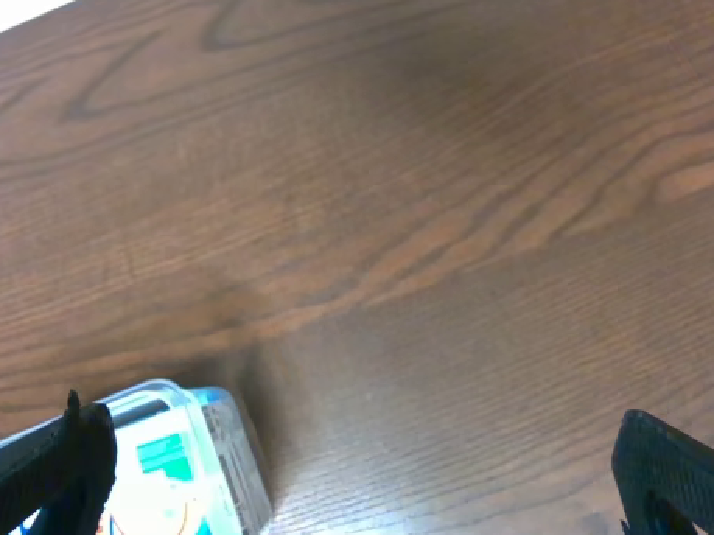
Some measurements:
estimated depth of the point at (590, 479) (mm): 334
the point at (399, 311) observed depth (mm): 368
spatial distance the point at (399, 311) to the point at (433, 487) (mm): 124
